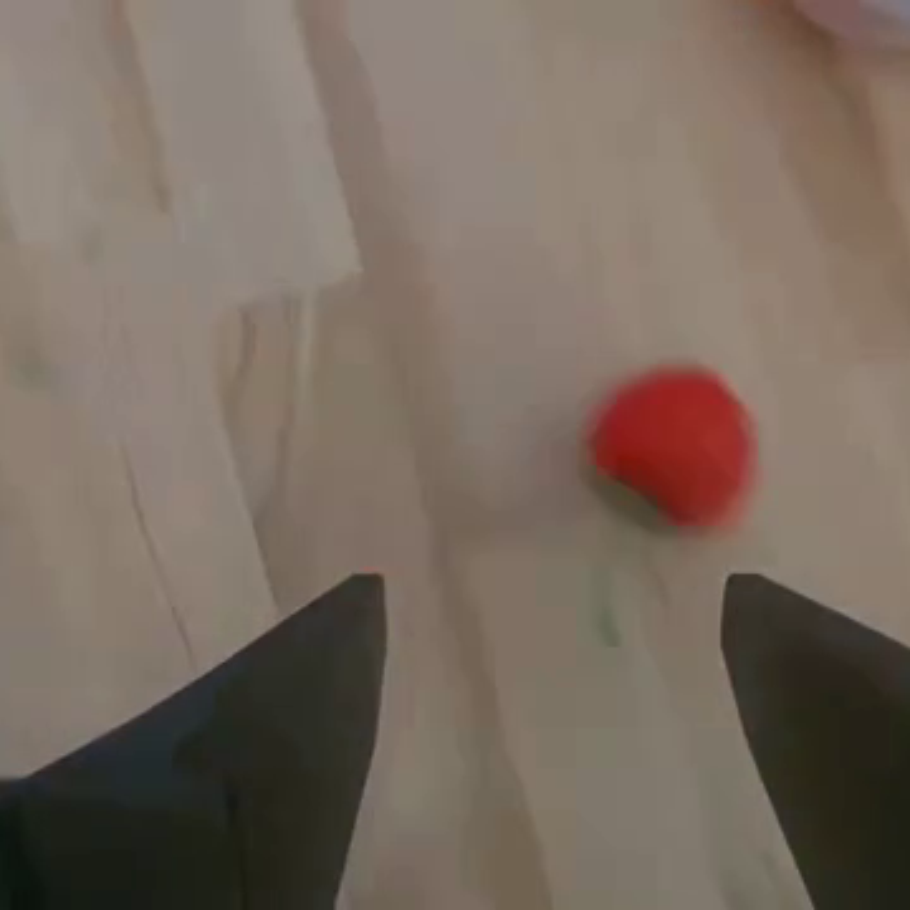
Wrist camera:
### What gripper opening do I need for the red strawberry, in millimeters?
approximately 41 millimeters

